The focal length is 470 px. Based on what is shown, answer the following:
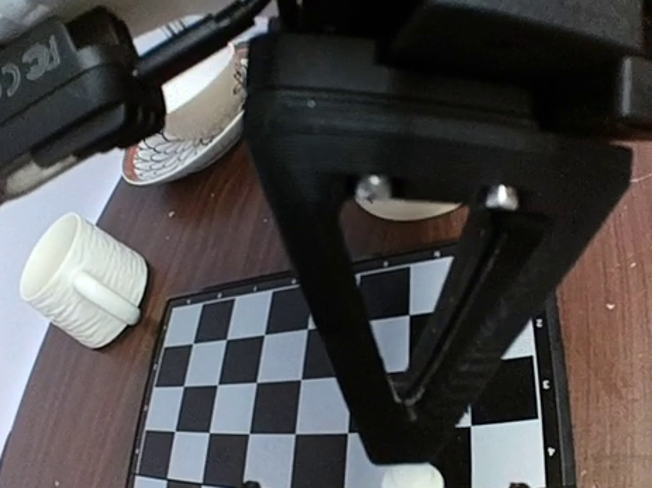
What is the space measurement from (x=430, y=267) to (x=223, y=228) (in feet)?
0.684

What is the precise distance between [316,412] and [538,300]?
185 millimetres

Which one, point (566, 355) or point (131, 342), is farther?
point (131, 342)

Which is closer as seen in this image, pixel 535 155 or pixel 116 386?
pixel 535 155

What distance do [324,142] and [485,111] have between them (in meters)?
0.024

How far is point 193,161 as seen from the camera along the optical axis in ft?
1.408

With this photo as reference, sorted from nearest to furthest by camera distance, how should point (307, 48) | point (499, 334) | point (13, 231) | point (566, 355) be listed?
point (307, 48)
point (499, 334)
point (566, 355)
point (13, 231)

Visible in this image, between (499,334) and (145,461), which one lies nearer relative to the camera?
(499,334)

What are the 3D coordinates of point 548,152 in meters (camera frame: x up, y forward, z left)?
(0.015, 0.067, -0.034)

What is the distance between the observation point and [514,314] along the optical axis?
82 millimetres

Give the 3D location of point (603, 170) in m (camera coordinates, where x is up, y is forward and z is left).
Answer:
(0.012, 0.067, -0.045)

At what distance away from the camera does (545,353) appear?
20.0 centimetres

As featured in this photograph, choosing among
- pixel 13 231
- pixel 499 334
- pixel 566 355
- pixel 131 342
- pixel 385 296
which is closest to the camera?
pixel 499 334

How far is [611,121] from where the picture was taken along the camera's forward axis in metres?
0.054

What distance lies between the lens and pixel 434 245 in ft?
0.876

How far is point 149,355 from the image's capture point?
36.2cm

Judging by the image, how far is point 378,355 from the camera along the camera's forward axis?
8.5cm

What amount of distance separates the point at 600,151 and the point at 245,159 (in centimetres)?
41.0

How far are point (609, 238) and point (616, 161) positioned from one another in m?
0.196

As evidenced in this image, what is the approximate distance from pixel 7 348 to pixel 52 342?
0.070 metres

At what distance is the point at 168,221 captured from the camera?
0.459m

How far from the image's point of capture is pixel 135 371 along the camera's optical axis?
14.14 inches

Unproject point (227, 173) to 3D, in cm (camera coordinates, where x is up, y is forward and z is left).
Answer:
(6.8, 45.3, 9.7)
